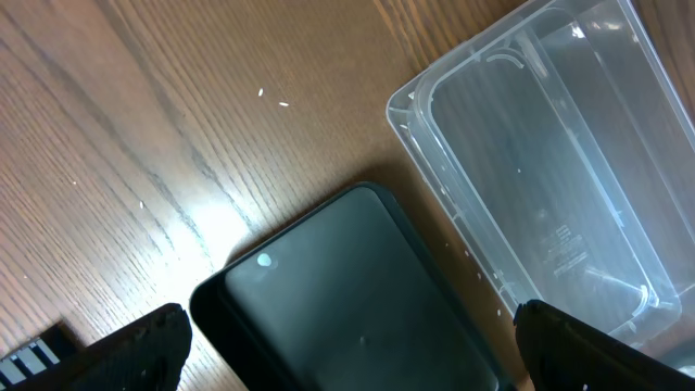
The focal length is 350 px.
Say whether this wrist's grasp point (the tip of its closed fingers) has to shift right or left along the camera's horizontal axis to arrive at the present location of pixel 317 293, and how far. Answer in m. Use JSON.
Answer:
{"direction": "left", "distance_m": 0.029}

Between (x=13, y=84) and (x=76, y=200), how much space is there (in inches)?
4.08

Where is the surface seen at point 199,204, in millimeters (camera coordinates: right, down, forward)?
(-132, 8, 308)

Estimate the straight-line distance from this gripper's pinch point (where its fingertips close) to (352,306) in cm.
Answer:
24.4

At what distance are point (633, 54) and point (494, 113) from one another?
13.2 cm

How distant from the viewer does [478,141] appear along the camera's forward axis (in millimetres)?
310

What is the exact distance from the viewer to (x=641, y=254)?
0.33 m

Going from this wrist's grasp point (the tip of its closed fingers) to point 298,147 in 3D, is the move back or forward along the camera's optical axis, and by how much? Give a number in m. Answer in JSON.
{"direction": "forward", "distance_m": 0.209}

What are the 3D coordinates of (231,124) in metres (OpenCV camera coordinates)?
(-0.101, -0.061, 0.299)

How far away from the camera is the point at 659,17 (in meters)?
0.30

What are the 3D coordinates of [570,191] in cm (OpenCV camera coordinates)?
(20.1, -0.4, 32.0)

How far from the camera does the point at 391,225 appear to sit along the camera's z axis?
31.9 cm

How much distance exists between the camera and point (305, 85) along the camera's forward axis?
29.7 centimetres

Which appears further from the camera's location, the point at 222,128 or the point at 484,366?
the point at 484,366

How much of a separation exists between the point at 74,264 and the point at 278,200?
7.58 inches

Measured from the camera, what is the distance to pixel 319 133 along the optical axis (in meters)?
0.30

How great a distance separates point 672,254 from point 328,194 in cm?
33.3

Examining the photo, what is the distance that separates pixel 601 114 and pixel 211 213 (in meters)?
0.36

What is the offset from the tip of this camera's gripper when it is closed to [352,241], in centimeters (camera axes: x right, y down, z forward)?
(0.3, 0.7, 22.4)

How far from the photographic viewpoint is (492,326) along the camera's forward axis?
337mm

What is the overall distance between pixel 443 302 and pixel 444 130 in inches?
6.26

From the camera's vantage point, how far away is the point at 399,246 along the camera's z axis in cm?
32.2

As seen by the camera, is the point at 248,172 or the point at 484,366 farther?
the point at 484,366

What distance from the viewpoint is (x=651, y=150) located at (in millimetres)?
318

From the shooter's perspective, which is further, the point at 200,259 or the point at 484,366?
the point at 484,366
